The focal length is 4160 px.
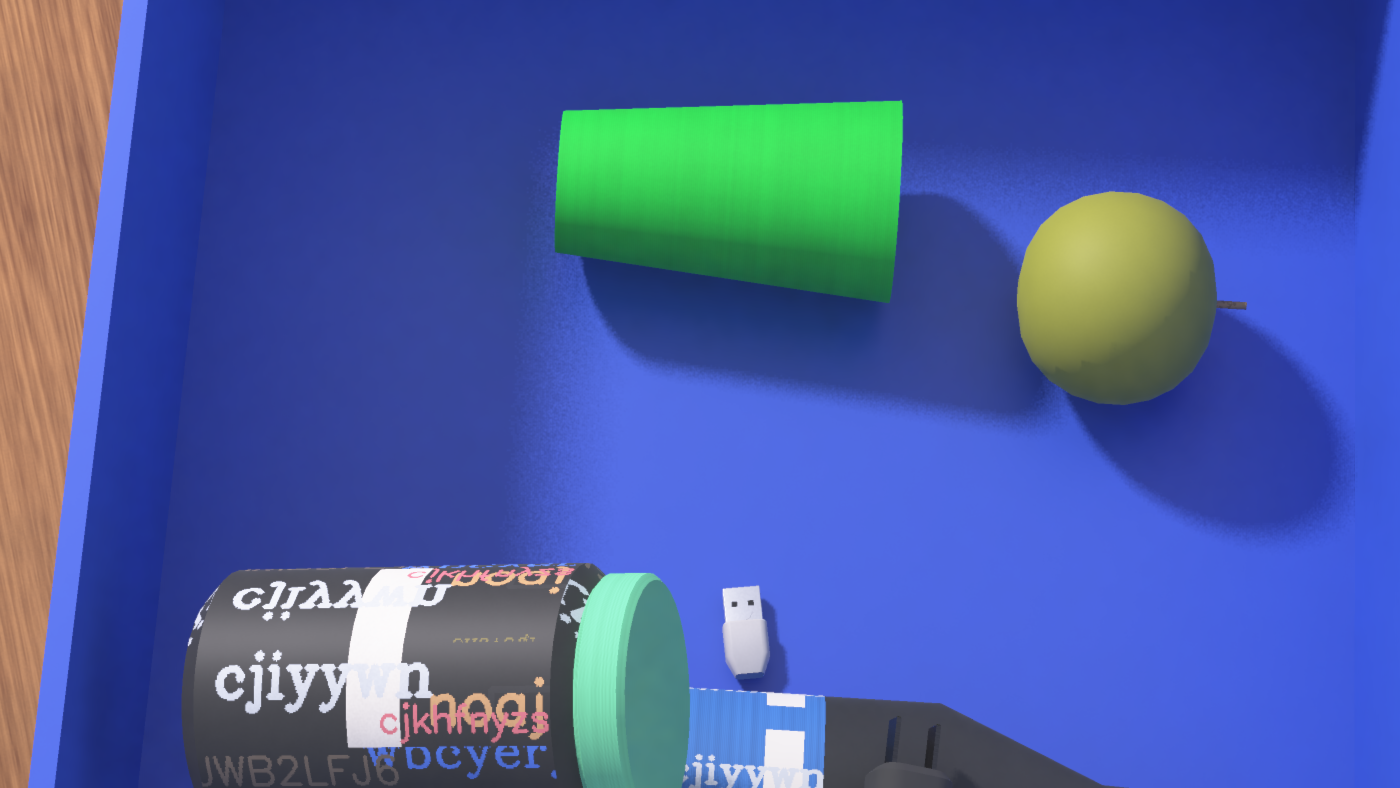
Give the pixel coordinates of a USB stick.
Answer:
(745, 632)

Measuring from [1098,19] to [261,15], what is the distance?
286 millimetres

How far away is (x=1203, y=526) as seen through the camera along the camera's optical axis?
1.36m

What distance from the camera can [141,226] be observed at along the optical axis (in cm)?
125.0

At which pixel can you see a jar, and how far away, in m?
(437, 679), 1.157 m

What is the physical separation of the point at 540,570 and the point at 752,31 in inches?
11.94

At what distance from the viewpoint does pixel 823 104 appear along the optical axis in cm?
135.4

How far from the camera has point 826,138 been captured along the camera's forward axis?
133.6 cm

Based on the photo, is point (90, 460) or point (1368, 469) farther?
point (1368, 469)

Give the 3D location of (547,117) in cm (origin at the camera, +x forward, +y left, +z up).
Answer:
(140.6, 5.1, 9.3)

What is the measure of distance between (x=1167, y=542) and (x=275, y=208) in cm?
31.6

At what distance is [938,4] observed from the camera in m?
1.42

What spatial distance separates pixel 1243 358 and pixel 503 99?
263mm

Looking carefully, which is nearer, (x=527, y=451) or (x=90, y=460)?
(x=90, y=460)

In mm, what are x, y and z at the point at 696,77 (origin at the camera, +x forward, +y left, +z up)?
(1413, 1, 107)

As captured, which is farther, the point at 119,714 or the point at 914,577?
the point at 914,577

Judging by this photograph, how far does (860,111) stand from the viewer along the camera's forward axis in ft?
4.41

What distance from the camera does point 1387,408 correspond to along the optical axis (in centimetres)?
130.7

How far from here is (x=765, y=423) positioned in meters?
1.37
